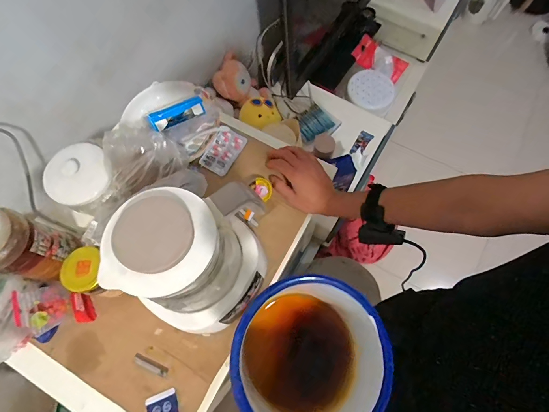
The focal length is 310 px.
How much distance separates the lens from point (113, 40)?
0.693 metres

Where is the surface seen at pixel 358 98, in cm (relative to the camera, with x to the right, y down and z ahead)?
(33.0, -41.9, 120.2)

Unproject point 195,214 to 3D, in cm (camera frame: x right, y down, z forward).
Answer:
(-8.1, 0.9, 33.0)

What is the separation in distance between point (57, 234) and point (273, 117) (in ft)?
2.413

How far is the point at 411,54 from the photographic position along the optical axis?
1.460 meters

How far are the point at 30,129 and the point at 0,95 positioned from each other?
75mm

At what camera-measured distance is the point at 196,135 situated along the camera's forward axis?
0.603 meters

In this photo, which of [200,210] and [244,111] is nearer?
[200,210]

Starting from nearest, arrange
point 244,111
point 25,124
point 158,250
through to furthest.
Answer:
point 158,250 < point 25,124 < point 244,111

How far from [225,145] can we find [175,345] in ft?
1.140

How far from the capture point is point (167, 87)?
0.607 meters

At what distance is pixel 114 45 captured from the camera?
0.697 metres

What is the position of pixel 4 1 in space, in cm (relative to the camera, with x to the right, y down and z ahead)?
(-43.4, -33.0, 51.4)

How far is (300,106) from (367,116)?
26.5cm

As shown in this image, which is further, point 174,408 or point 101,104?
point 101,104

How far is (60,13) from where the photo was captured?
0.591 metres

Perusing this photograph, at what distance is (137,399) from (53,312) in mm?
171

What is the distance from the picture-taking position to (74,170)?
18.62 inches

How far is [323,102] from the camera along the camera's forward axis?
3.995 feet

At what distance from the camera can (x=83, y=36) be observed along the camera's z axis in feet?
2.091

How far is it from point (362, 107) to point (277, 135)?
22.04 inches

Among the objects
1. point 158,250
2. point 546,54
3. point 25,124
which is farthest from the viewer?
point 546,54
